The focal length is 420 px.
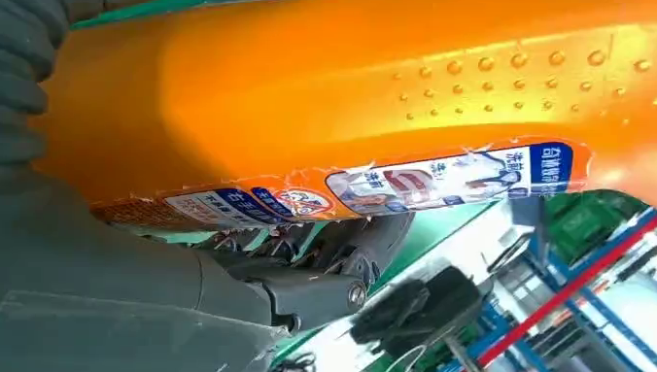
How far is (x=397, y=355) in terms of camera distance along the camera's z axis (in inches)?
37.04

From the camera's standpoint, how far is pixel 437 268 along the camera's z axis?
96.8cm

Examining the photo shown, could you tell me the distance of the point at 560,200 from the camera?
2.583 metres

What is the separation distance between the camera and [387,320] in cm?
84.0

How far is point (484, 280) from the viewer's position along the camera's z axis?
127.0 centimetres

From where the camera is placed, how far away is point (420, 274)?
0.925m

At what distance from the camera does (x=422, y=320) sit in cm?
86.9

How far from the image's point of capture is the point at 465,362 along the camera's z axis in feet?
7.087

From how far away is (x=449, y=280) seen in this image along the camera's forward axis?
0.981m
